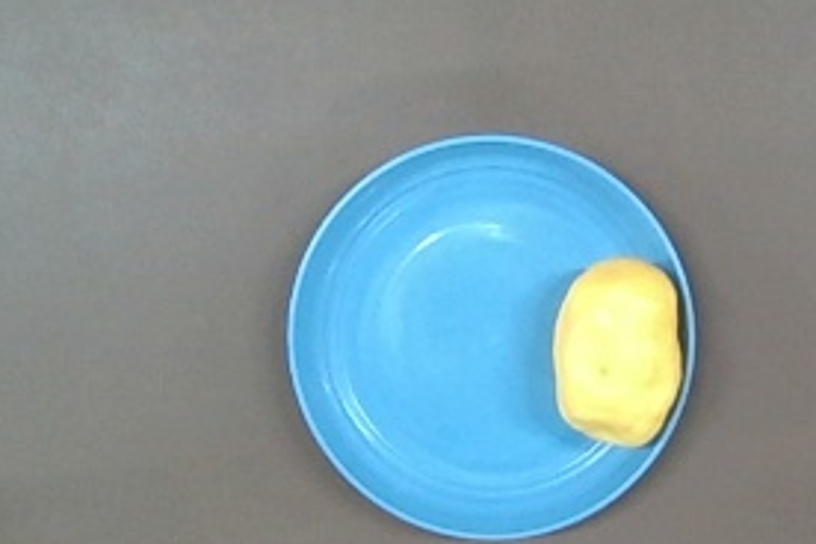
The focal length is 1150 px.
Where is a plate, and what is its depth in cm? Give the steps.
Location: (439, 273)
Edge pixels: (490, 137), (490, 539)
Apparent span = 539 − 137 = 402 px
Actual span ≈ 20.1 cm
Depth = focal length × actual span / apparent span = 1150 × 20.1 / 402 = 57.5 cm
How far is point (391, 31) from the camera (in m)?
0.563
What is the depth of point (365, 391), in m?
0.584
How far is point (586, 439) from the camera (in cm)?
58.6
